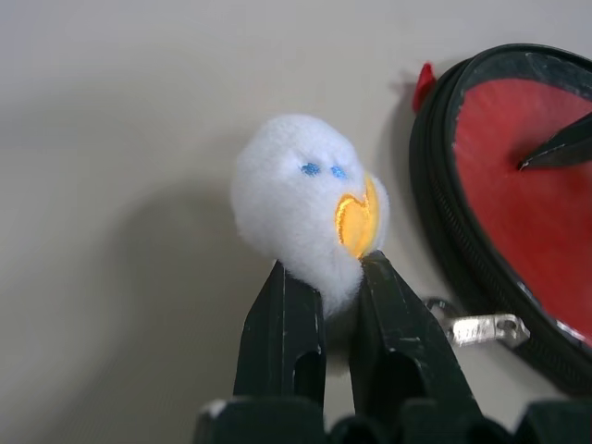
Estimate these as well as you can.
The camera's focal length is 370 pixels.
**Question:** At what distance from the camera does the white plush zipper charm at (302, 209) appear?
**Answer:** 75 mm

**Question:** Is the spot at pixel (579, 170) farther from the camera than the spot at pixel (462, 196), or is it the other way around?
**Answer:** the spot at pixel (579, 170)

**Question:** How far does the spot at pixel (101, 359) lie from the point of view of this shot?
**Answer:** 90 mm

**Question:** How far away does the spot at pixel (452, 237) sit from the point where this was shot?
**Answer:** 132 mm

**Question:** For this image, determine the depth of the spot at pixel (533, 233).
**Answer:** 144 mm

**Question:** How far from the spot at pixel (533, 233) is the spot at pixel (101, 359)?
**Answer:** 154 mm

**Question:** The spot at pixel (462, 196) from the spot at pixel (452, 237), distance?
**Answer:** 16 mm

